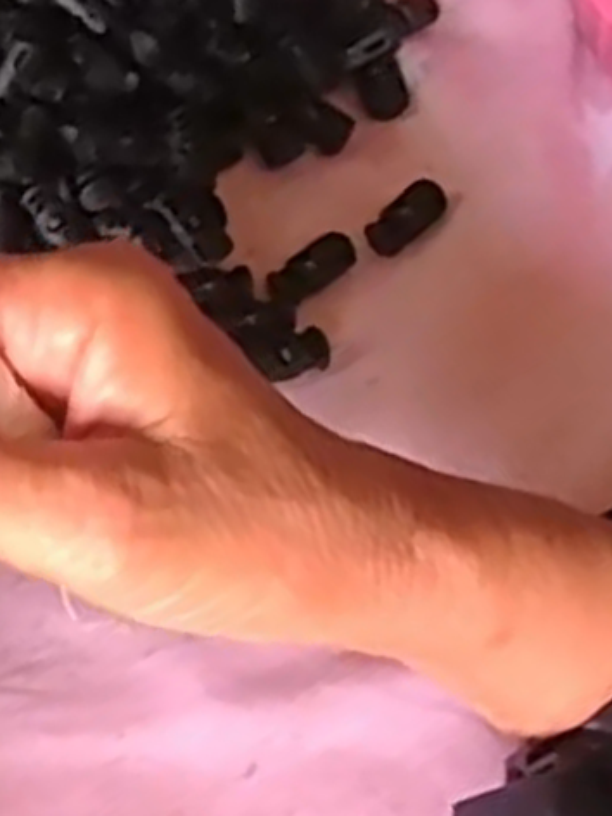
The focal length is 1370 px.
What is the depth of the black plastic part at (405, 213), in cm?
42.6
